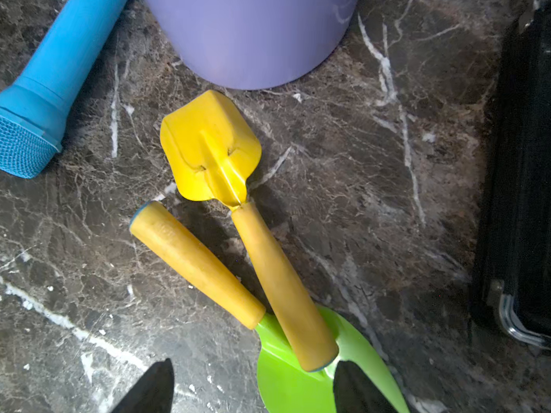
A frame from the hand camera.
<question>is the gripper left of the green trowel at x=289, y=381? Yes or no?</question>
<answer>Yes.</answer>
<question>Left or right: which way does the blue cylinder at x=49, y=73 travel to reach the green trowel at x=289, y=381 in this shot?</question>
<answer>Right.</answer>
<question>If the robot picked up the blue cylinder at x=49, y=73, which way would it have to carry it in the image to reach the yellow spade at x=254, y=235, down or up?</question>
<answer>Down.</answer>
